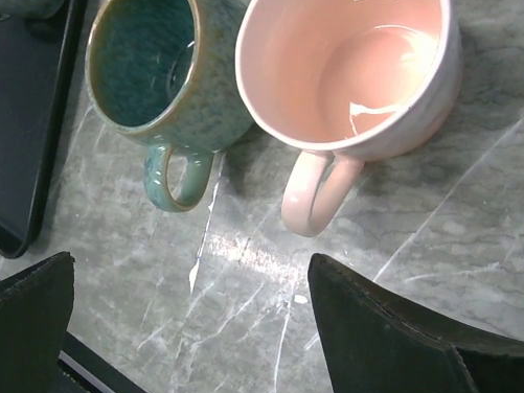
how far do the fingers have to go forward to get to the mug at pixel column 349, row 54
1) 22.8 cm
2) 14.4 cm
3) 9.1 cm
2
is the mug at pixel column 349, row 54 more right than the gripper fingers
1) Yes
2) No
1
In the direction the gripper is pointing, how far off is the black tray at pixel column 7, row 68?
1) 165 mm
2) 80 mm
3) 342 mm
3
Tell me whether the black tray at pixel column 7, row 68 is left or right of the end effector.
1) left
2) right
1
